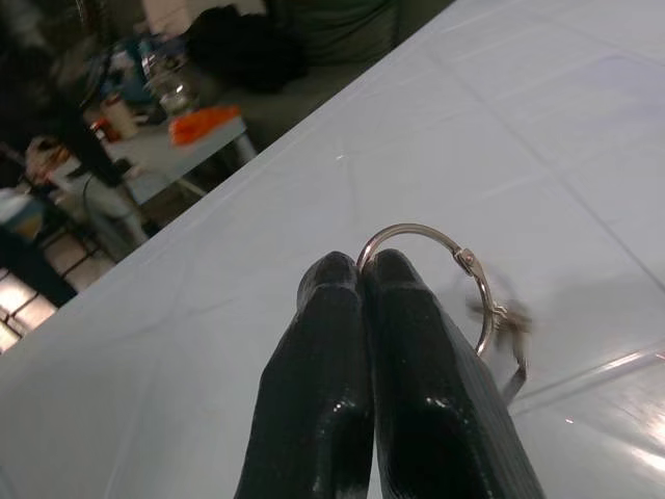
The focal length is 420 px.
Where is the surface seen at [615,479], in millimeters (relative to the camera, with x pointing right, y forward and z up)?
(75, 111, -62)

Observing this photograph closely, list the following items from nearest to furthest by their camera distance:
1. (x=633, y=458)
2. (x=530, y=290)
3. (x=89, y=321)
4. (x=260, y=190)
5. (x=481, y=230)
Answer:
(x=633, y=458) < (x=530, y=290) < (x=481, y=230) < (x=89, y=321) < (x=260, y=190)

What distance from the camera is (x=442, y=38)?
1.515 ft

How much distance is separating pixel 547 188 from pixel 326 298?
182 millimetres

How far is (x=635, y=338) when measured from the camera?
0.14 metres

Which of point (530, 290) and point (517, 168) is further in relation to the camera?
point (517, 168)

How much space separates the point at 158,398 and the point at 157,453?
0.089 ft

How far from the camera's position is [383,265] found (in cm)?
9.1

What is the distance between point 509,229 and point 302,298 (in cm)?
14.9

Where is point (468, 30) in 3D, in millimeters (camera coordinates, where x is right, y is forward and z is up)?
(147, 456, 235)

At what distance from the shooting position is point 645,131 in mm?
223

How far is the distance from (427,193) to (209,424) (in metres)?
0.16

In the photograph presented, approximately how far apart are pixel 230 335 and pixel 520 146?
197mm

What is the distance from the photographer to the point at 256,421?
6.3 cm

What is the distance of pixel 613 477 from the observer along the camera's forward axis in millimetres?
112

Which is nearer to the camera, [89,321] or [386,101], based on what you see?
[89,321]

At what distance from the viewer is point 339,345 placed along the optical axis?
64 mm

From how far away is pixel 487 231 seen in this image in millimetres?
201

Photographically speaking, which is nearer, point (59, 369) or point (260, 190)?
point (59, 369)

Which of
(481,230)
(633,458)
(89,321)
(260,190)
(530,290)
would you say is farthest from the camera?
(260,190)

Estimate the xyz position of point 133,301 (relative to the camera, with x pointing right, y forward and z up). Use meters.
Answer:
(-0.119, 0.249, -0.033)

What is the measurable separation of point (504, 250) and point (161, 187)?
1.16m

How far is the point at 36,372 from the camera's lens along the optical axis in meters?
0.23
